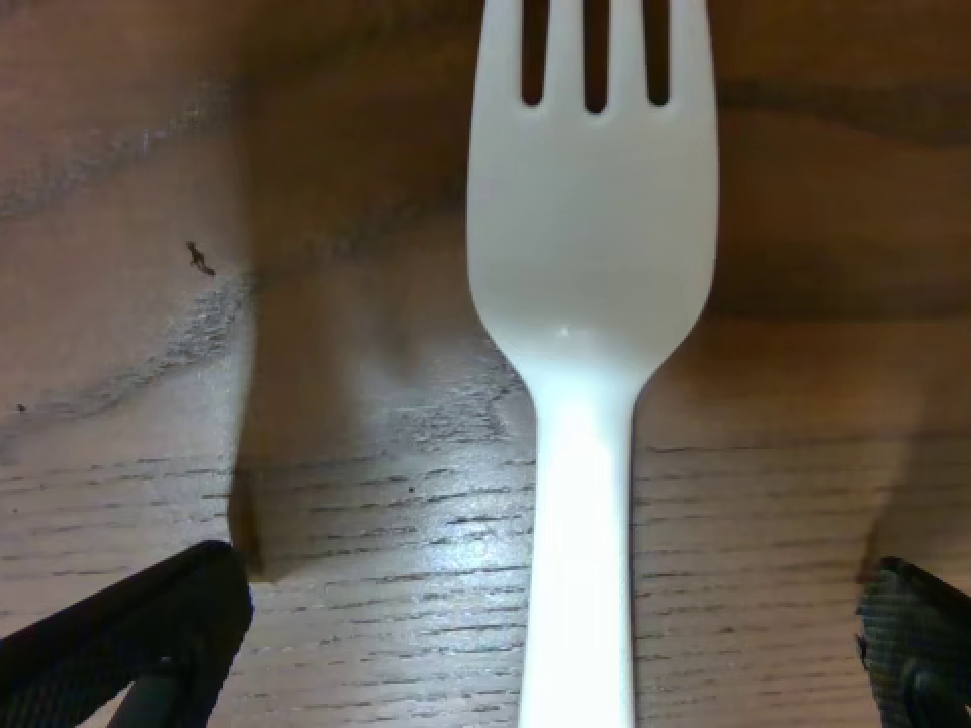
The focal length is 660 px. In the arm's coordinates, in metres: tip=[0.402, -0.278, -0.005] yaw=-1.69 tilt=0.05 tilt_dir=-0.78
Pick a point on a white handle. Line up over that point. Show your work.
White handle: at (579, 684)
Going straight down, the gripper lands at: (546, 584)
Gap right in the image ≈ 0.006 m
Gap up in the image ≈ -0.021 m
Image right, in the arm's axes = (cos(yaw), sin(yaw)) = (cos(-1.69), sin(-1.69)) = (-0.119, -0.993)
Image up, in the arm's axes = (-sin(yaw), cos(yaw)) = (0.993, -0.119)
Move = gap right · image right + gap up · image up = 0.006 · (-0.119, -0.993) + (-0.021) · (0.993, -0.119) = (-0.022, -0.003) m
Goal = tip + move = (0.402, -0.278) + (-0.022, -0.003) = (0.380, -0.281) m
Distance to move = √((-0.022)² + (-0.003)²) = 0.022 m
Lined up before the move (within 0.02 m)? 0.022 ≥ 0.02, so no
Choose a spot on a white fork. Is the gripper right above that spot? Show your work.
White fork: at (591, 185)
Going straight down, the gripper lands at: (546, 584)
Gap right in the image ≈ 0.005 m
Gap up in the image ≈ 0.059 m
Image right, in the arm's axes = (cos(yaw), sin(yaw)) = (cos(-1.69), sin(-1.69)) = (-0.119, -0.993)
Image up, in the arm's axes = (-sin(yaw), cos(yaw)) = (0.993, -0.119)
Move = gap right · image right + gap up · image up = 0.005 · (-0.119, -0.993) + 0.059 · (0.993, -0.119) = (0.058, -0.012) m
Goal = tip + move = (0.402, -0.278) + (0.058, -0.012) = (0.460, -0.290) m
Distance to move = √(0.058² + (-0.012)²) = 0.059 m
Lined up (within 0.02 m)? 0.059 ≥ 0.02, so no
